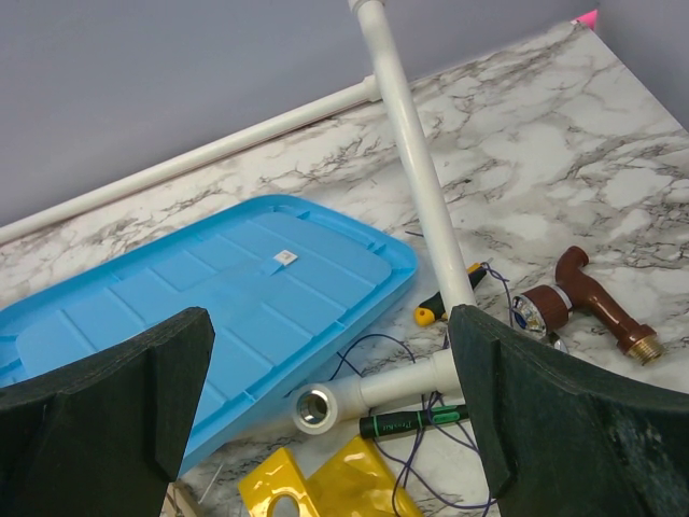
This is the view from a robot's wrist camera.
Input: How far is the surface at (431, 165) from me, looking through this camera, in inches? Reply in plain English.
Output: The z-distance from the camera to the surface at (431, 165) is 13.9 inches.
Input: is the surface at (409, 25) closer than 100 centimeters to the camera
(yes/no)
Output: yes
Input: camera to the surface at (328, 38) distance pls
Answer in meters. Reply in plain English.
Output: The surface at (328, 38) appears at a camera distance of 0.532 meters.
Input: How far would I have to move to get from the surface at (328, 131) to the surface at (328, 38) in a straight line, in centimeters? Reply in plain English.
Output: distance from the surface at (328, 131) to the surface at (328, 38) is roughly 11.6 centimeters
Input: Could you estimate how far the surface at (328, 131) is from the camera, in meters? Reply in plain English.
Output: Looking through the camera, the surface at (328, 131) is about 0.586 meters away.
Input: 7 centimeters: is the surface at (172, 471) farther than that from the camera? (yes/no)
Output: yes
